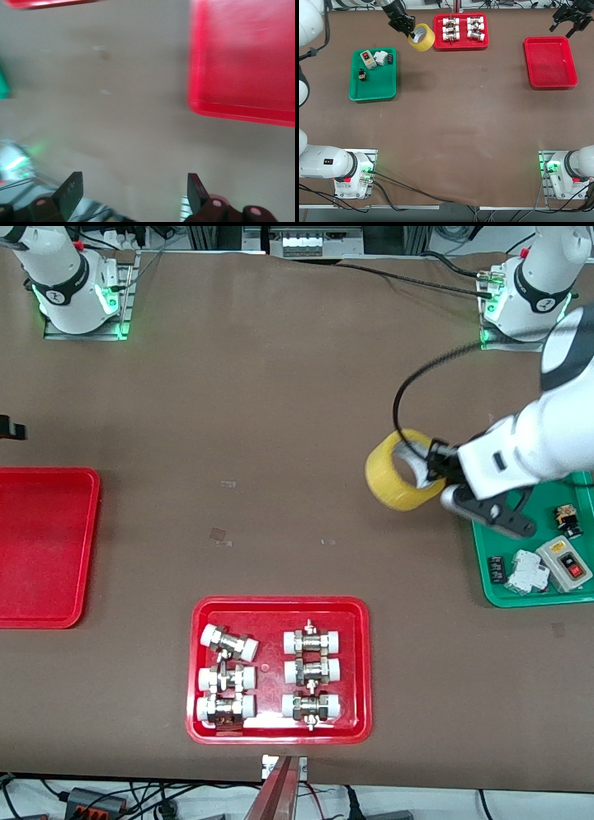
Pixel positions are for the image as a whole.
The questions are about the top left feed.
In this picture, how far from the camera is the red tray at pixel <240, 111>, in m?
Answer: Approximately 0.410 m.
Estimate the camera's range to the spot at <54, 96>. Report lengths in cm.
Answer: Maybe 67.5 cm.
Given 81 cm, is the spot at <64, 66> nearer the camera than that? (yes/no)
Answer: Yes
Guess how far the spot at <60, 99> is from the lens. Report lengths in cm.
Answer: The camera is 66.7 cm from the spot at <60, 99>.
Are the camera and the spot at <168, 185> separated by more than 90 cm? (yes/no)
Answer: No
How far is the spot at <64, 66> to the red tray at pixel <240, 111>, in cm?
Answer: Approximately 53.9 cm.
